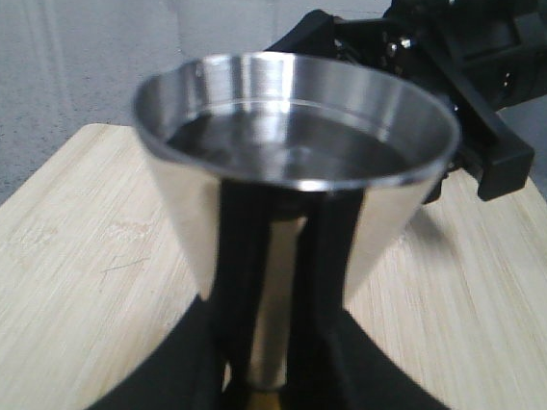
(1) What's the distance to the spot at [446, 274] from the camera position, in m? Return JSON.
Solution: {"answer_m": 0.209}
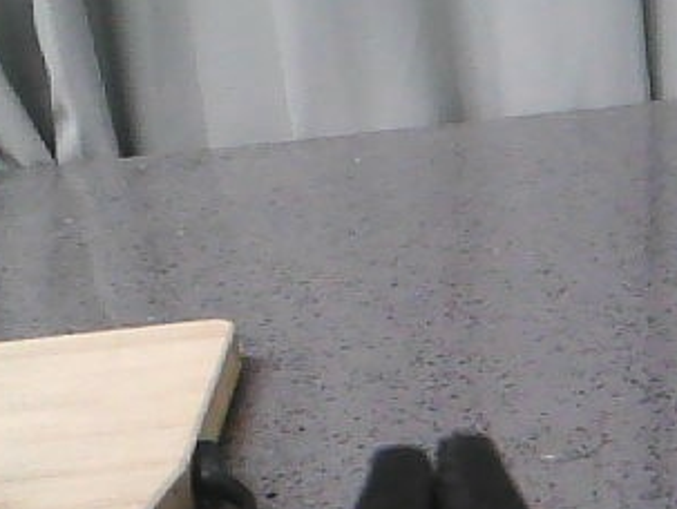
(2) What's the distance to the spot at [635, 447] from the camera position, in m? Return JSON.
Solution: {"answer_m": 0.313}
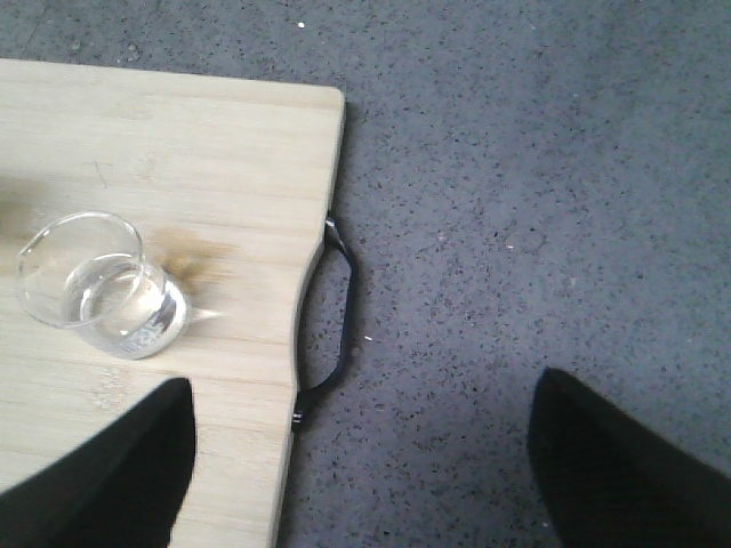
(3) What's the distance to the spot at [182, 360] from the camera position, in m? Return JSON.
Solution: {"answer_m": 0.260}
